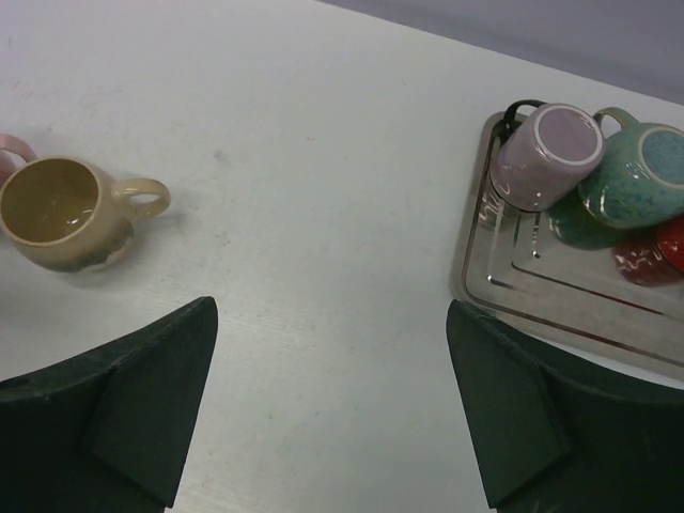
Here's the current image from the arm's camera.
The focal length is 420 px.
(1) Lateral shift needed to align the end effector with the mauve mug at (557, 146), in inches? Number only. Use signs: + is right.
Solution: 8.5
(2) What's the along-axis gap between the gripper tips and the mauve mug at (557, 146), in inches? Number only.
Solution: 10.3
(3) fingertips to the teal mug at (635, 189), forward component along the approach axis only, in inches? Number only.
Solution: 9.2
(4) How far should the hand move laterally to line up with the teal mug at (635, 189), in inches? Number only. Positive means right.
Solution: 11.6
